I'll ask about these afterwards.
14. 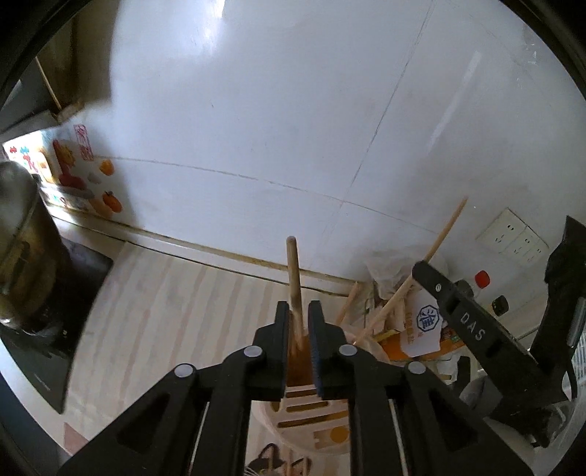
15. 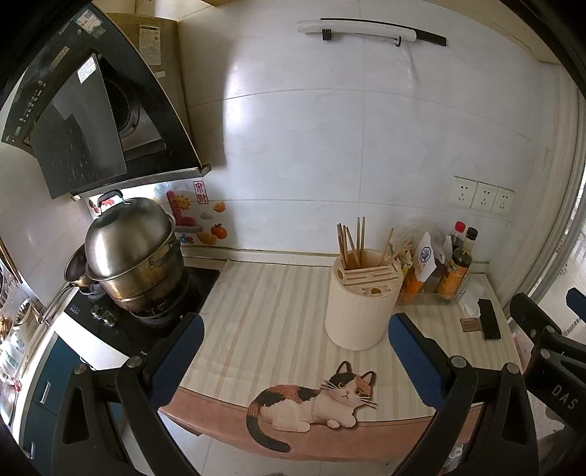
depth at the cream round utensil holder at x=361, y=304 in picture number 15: 376 millimeters
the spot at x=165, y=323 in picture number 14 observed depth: 348 millimeters
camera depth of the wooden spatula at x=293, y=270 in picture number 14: 132 millimeters
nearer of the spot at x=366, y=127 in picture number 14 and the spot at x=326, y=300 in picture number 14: the spot at x=366, y=127 in picture number 14
